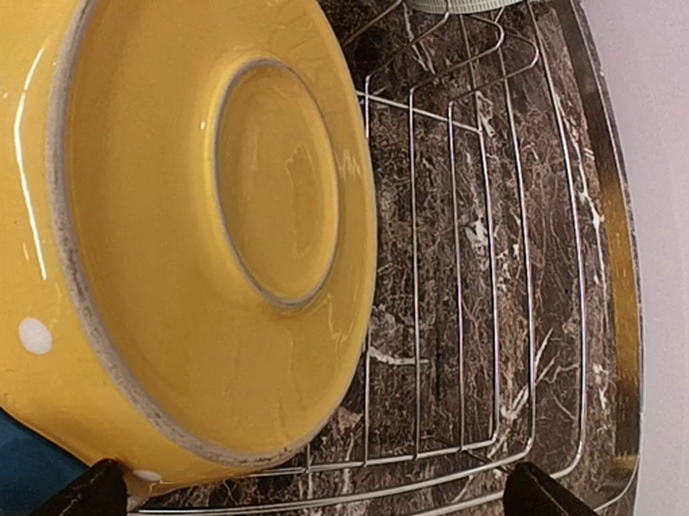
**Question:** Compute the norm of the vector from pixel (55,383) to pixel (405,31). Measure in centimeters. Digits only.
**Answer:** 32.1

**Question:** I'm trying to tell which is farther from the camera, pixel (688,307) or pixel (182,8).
**Answer:** pixel (688,307)

**Question:** Does pixel (568,20) appear closer to the camera than pixel (55,383) in this picture?
**Answer:** No.

